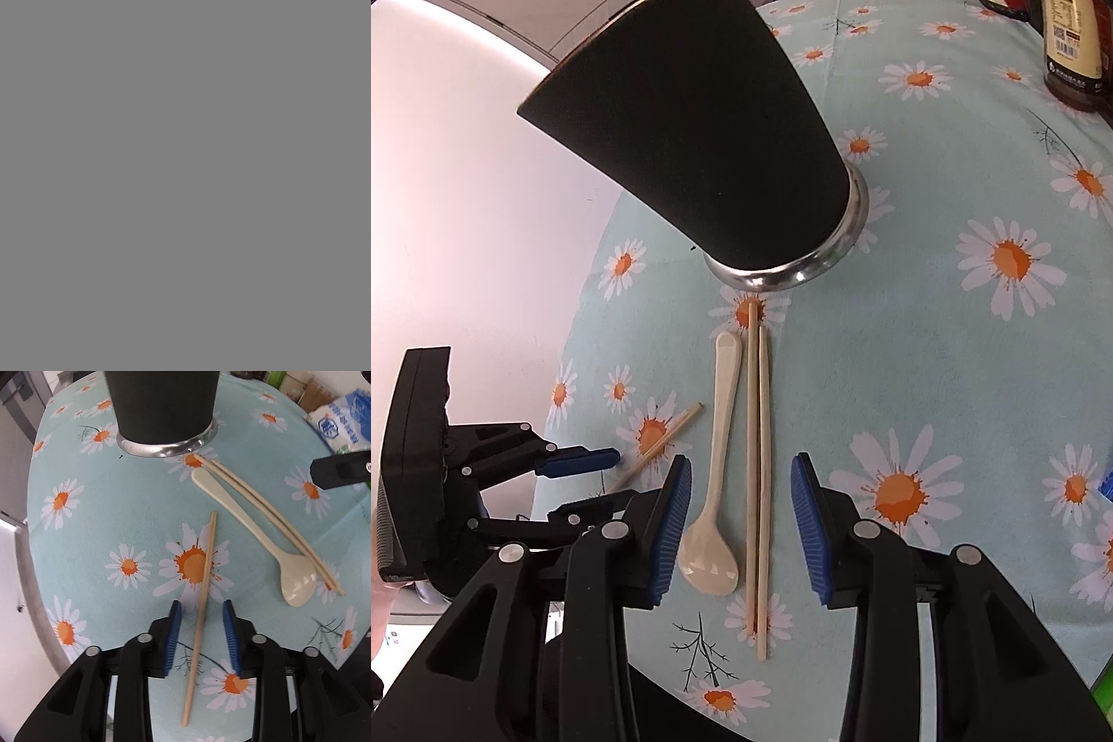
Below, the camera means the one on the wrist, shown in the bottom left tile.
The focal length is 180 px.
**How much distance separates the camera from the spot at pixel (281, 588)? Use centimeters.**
Looks like 13 centimeters.

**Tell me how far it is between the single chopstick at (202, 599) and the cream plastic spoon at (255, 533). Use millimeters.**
I get 69 millimeters.

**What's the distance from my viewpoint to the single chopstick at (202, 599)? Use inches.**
Depth: 5 inches.

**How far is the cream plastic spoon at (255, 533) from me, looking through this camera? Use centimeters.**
It's 14 centimeters away.

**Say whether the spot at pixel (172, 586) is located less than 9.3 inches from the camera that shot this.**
Yes.

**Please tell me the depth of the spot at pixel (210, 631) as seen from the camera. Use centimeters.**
Maybe 13 centimeters.

